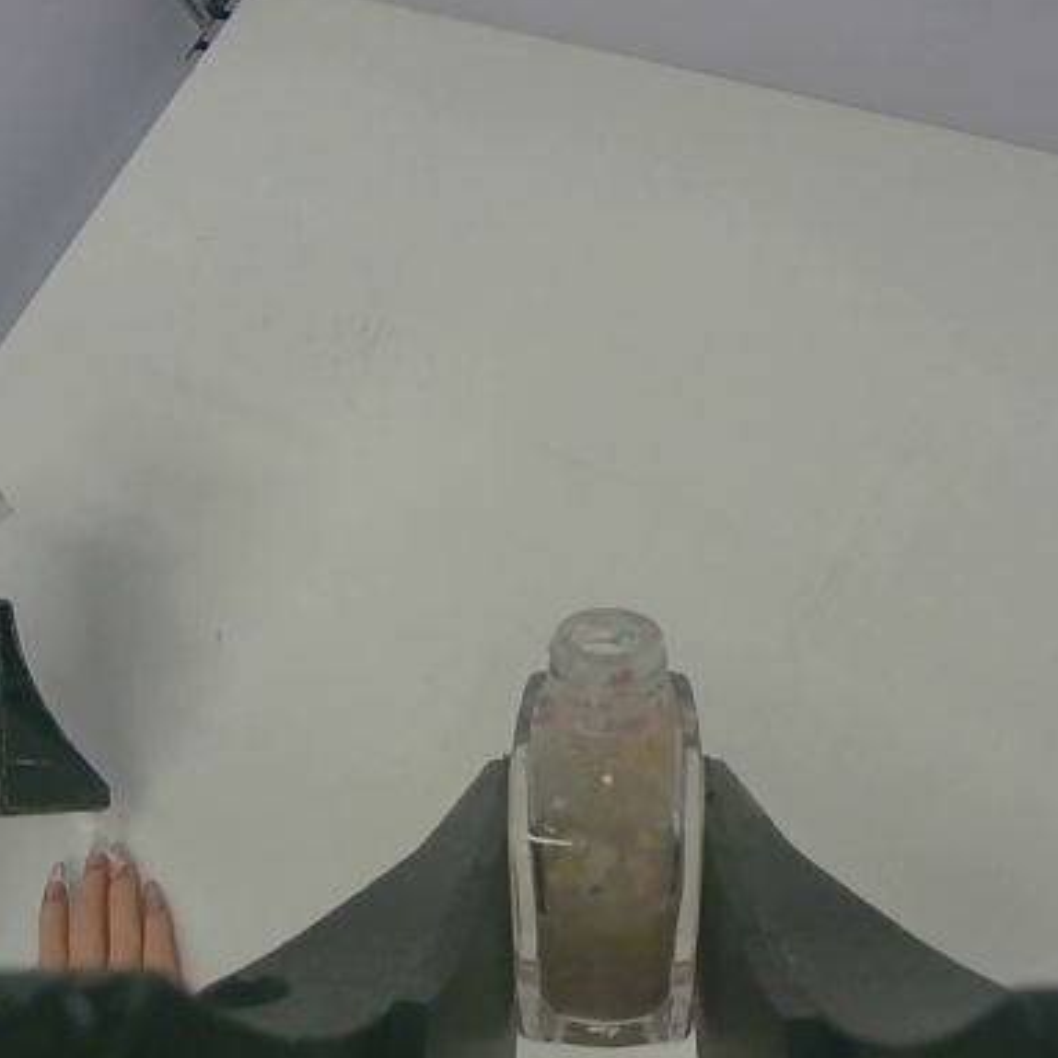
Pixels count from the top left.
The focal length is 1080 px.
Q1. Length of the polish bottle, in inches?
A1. 1.9 in

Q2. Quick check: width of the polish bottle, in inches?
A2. 0.8 in

